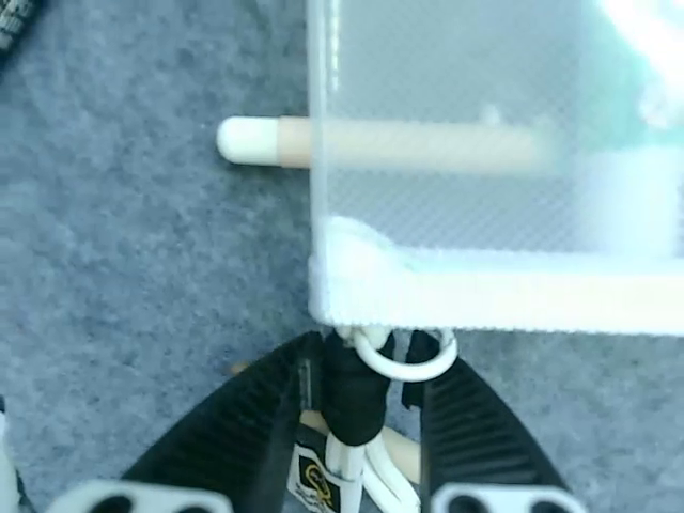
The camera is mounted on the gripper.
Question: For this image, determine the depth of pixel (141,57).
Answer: Close to 118 mm.

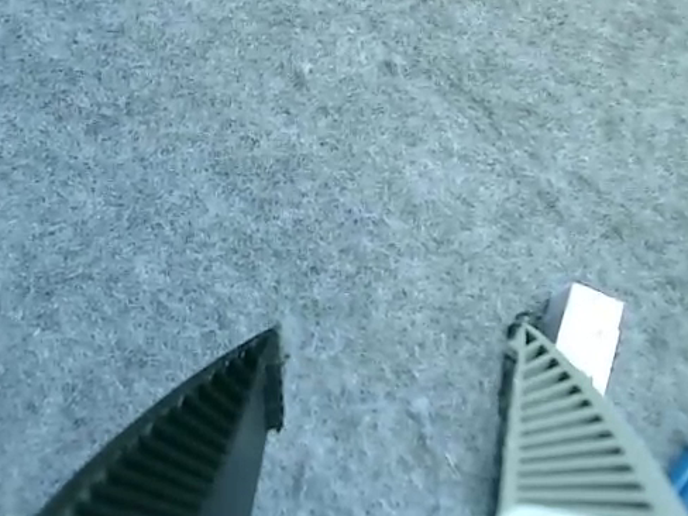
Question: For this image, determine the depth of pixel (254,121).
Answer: Close to 206 mm.

